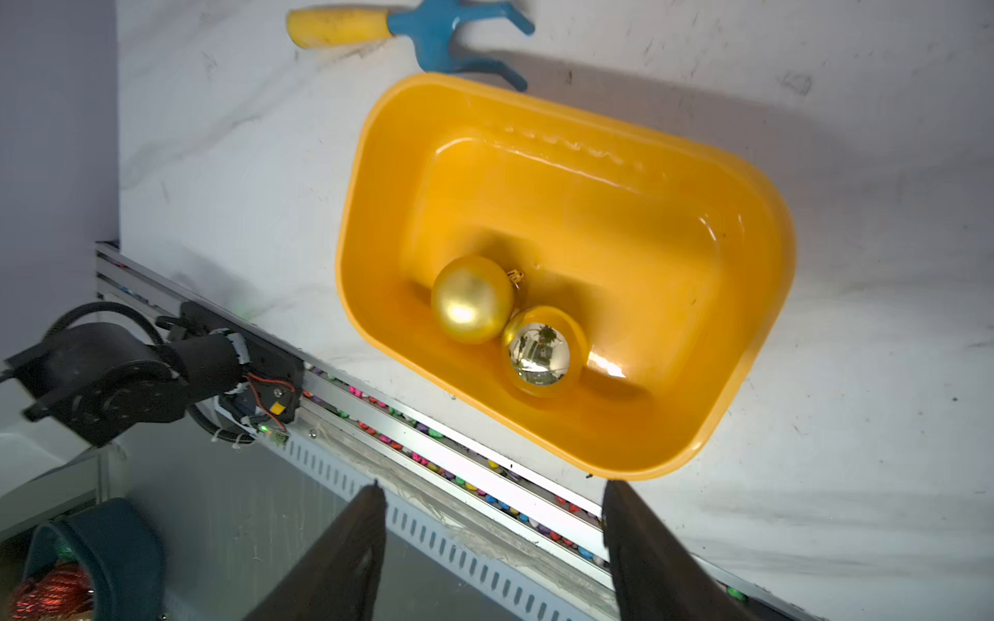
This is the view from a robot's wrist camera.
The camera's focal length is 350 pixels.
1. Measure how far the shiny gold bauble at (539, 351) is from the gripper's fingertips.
13.9 cm
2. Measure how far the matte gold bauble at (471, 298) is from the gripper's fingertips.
15.4 cm
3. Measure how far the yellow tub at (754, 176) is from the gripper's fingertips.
16.7 cm
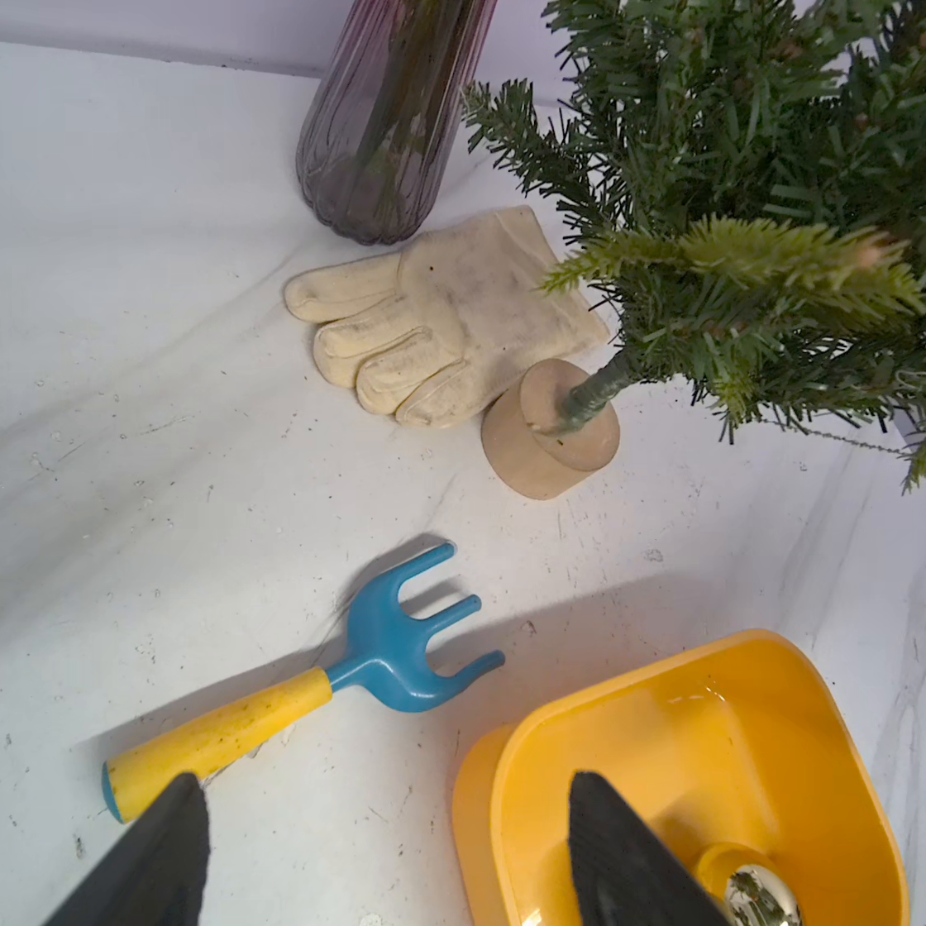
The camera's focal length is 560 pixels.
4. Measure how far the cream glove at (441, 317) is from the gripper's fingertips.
34.5 cm
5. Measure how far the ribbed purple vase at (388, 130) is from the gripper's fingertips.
35.8 cm
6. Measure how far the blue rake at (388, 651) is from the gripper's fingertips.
19.6 cm
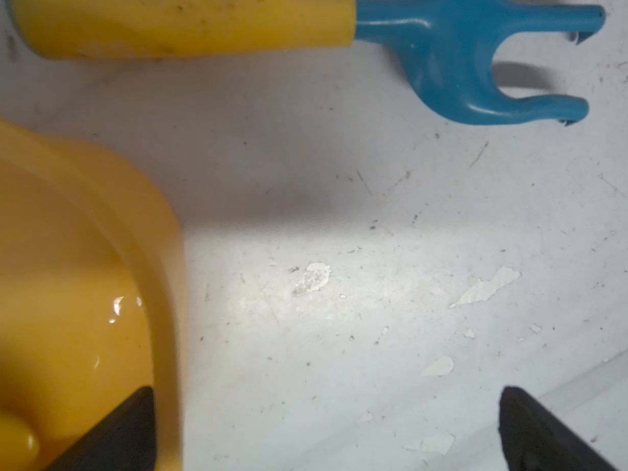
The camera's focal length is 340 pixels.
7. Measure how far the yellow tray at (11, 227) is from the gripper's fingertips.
12.9 cm
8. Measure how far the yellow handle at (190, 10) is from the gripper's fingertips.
11.6 cm
